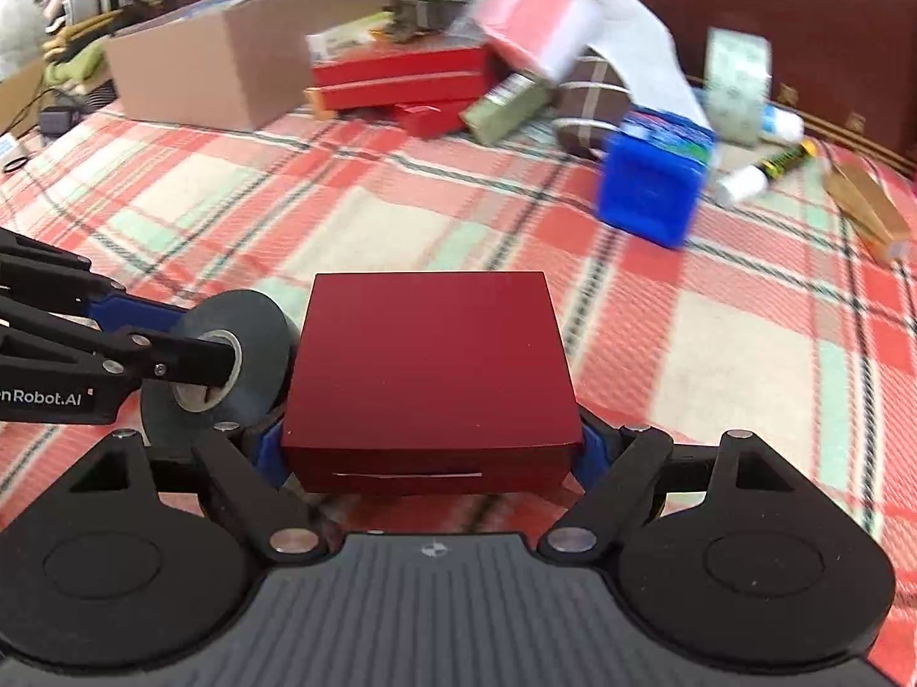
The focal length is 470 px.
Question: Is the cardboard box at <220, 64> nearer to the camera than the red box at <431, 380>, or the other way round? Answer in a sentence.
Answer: The red box is the nearer one.

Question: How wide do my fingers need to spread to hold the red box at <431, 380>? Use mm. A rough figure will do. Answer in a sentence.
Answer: That'd be about 73 millimeters.

